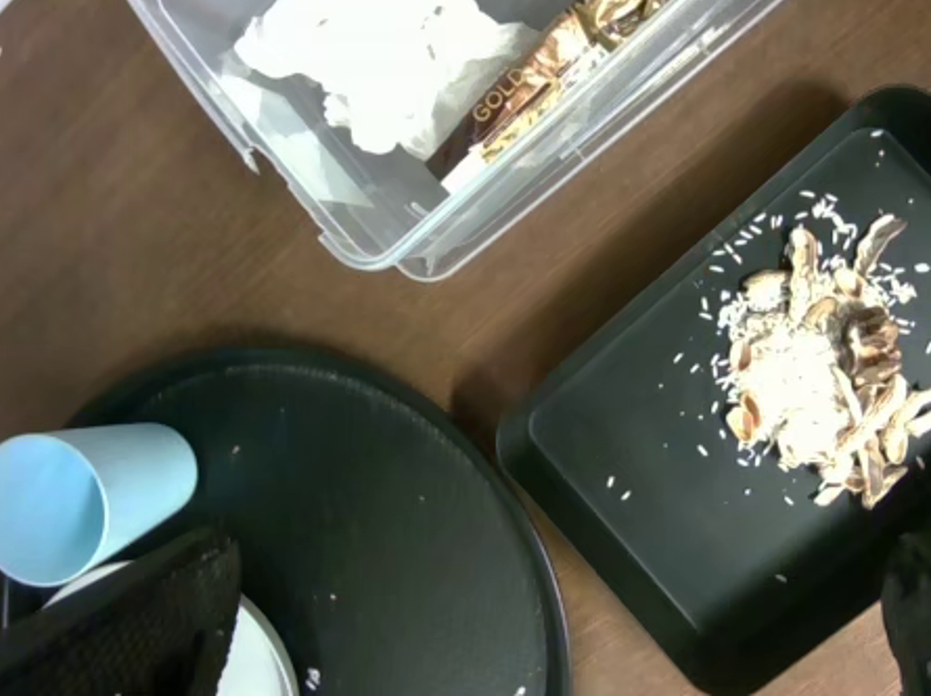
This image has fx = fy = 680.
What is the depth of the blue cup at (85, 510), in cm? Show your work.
Real span ≈ 6.8 cm
Opposite edges: (77, 431), (91, 564)
Span in the image = sqrt((91 - 77)^2 + (564 - 431)^2) = 134 px
Depth = focal length * real span / span in the image = 680 * 6.8 / 134 = 34.5 cm
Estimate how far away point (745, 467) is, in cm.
36.5
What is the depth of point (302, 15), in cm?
34.3
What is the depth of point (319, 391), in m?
0.398
